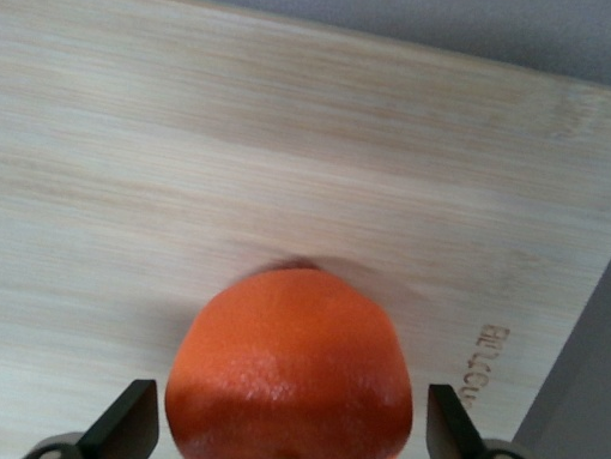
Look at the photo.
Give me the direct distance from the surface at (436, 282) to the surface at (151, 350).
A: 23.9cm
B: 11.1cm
B
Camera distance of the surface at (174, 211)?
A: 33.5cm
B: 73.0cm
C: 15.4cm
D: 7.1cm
C
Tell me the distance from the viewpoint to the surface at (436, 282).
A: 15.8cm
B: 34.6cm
A
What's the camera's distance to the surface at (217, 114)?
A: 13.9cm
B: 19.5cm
A
